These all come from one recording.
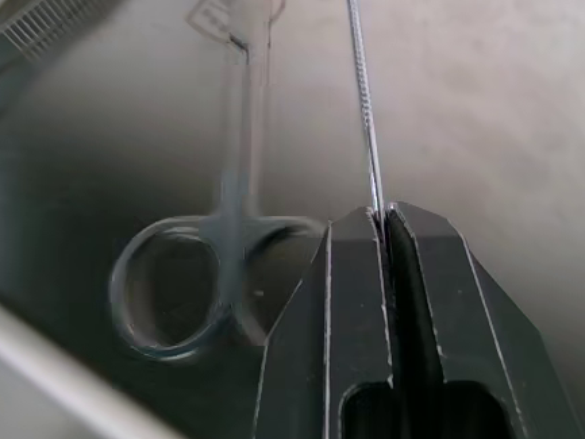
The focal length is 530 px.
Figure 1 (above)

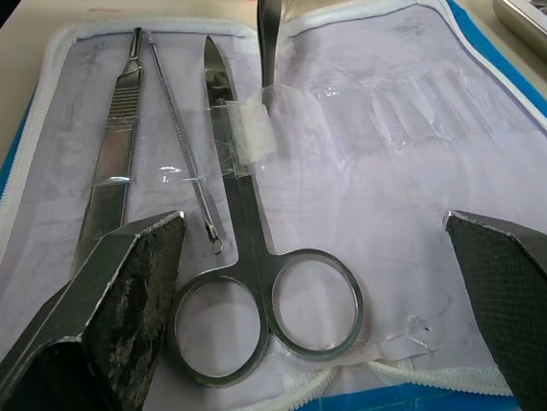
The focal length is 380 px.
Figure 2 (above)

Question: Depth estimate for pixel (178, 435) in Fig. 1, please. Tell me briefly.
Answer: The camera is 9.5 cm from pixel (178, 435) in Fig. 1.

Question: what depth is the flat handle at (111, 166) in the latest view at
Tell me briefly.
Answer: Looks like 11.4 cm.

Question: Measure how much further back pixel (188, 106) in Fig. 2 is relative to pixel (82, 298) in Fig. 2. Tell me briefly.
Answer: That's about 7.4 cm.

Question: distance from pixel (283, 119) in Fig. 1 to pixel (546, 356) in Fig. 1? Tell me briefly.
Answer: They're about 7.8 cm apart.

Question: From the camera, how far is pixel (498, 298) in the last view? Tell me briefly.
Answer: That's 8.1 cm.

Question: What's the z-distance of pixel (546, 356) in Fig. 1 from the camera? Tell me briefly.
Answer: Depth: 6.0 cm.

